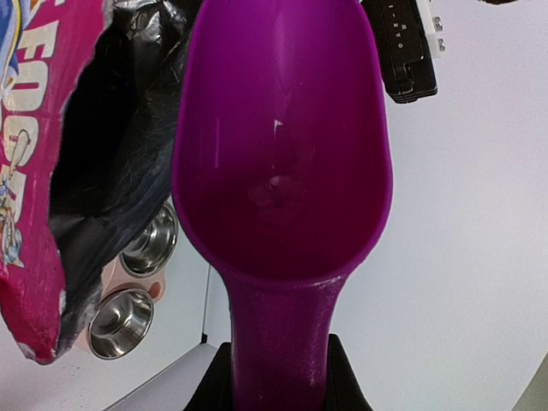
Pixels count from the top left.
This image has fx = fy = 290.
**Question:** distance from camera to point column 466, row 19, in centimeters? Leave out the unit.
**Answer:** 44.5

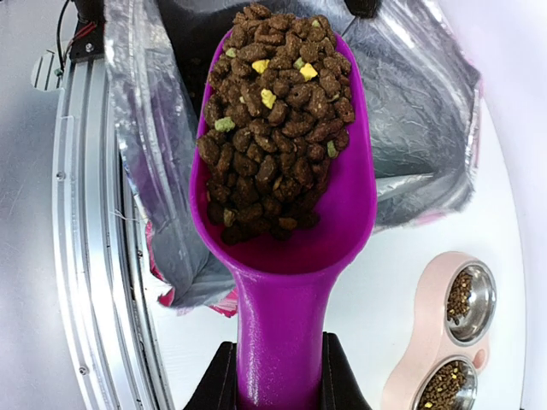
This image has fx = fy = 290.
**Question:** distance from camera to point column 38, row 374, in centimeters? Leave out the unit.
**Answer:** 25.5

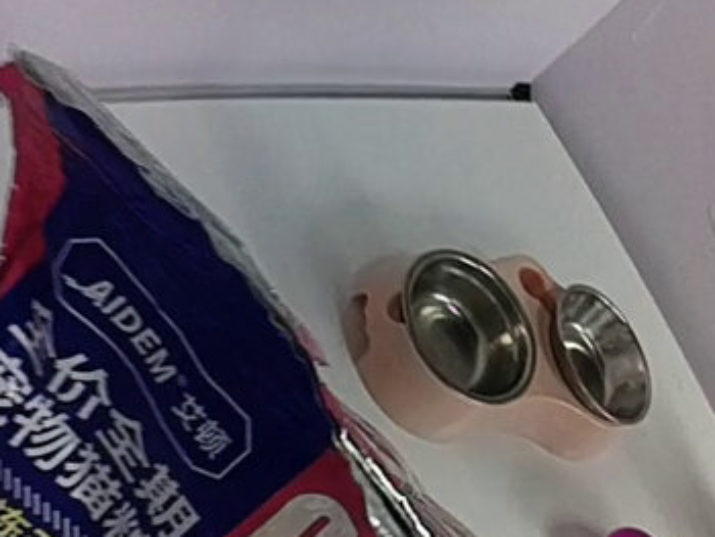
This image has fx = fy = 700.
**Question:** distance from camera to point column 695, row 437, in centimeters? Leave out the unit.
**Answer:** 72.6

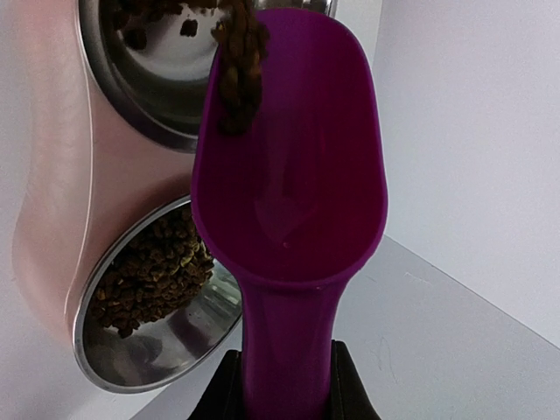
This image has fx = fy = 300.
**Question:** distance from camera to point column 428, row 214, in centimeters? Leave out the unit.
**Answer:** 45.7

